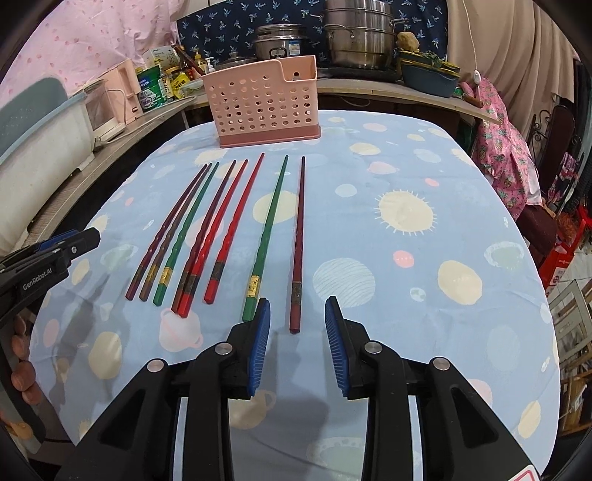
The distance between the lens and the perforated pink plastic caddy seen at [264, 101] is 30.7 centimeters.
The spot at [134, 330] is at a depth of 16.1 centimeters.
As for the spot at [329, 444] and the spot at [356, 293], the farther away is the spot at [356, 293].
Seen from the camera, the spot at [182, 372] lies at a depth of 6.7 centimeters.
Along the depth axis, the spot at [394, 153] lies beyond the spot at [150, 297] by 12.0 centimeters.
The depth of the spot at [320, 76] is 71.6 centimeters.
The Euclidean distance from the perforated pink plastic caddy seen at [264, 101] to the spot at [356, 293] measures 31.6 centimeters.
